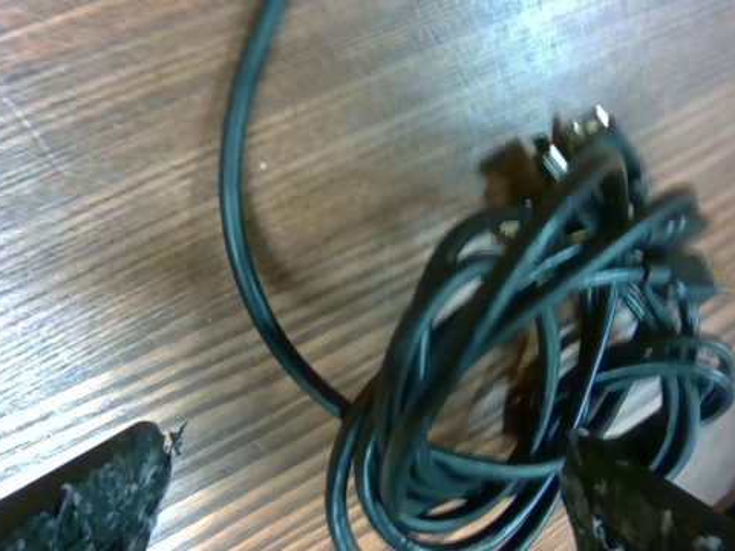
Question: What distance separates pixel 23,464 from the camera?
Answer: 12.2 centimeters

Question: quick q: pixel 25,182 farther from cam than pixel 435,248?
Answer: no

Question: From where this photo was taken, how far away is pixel 9,28?
Answer: 10.0 centimeters

Question: Looking at this photo, what's the depth of pixel 395,80?
Answer: 13.2 centimeters

